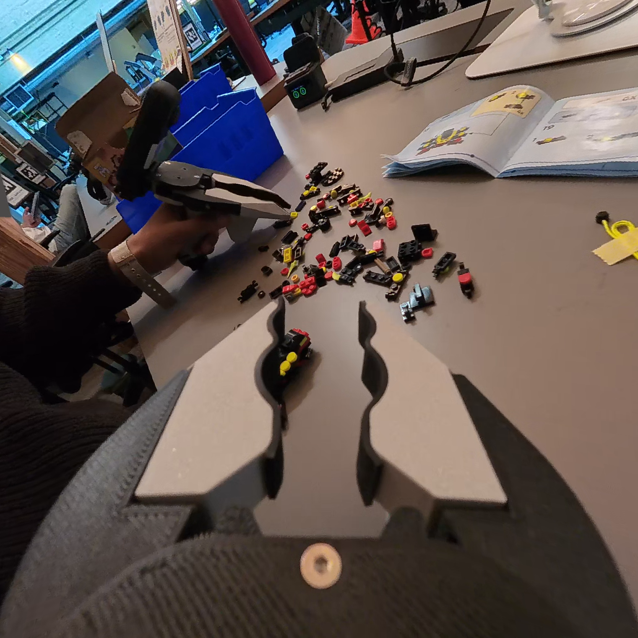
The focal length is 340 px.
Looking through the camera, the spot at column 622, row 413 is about six inches away.
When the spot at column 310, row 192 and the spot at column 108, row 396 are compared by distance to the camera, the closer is the spot at column 310, row 192.
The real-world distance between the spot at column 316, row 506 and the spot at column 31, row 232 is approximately one hundred four inches.
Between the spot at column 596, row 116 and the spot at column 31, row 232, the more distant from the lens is the spot at column 31, row 232.
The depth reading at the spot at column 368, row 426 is three inches.
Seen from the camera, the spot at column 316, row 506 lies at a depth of seven inches.
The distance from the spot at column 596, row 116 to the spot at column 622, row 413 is ten inches.
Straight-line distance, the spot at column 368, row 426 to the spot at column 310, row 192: sixteen inches.
